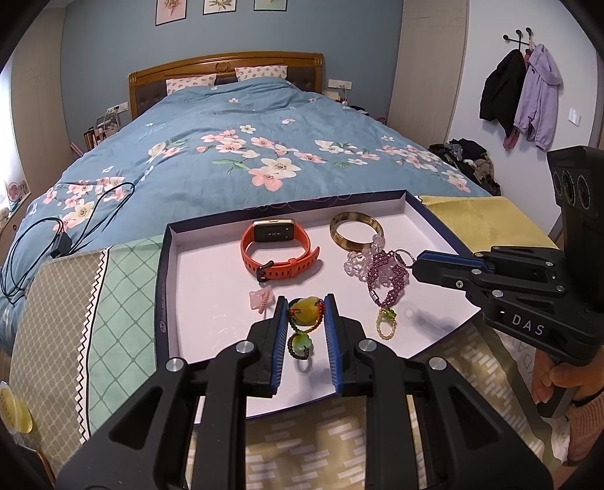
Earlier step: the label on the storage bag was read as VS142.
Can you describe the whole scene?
A bedroom is seen from behind the black jaws of a gripper, with a shallow white box of jewelry and a wrist device in front. Behind it is a bed with a blue floral cover against a blue-grey wall. Clothes hang on the right, where a hand holds another black device.
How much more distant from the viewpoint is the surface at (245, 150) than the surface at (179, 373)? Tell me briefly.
I'd say 49 centimetres.
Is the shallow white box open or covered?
It is open.
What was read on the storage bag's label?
The label read VS142.
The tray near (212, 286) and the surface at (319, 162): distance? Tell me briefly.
Around 49 centimetres, point to point.
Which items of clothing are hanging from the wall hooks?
A dark jacket and a light purple jacket.
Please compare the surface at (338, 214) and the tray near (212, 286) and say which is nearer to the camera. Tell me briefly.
The tray near (212, 286) is nearer the lens.
